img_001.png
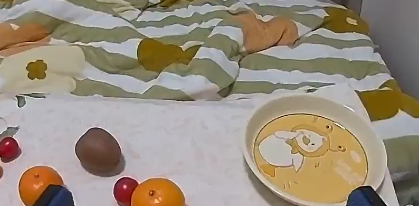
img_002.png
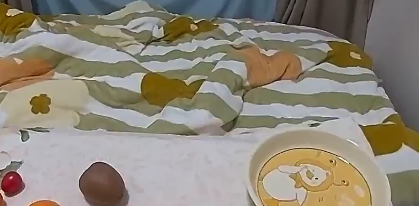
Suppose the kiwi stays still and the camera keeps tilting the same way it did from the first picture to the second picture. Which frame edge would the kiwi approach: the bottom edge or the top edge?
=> the bottom edge
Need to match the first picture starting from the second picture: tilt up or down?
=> down
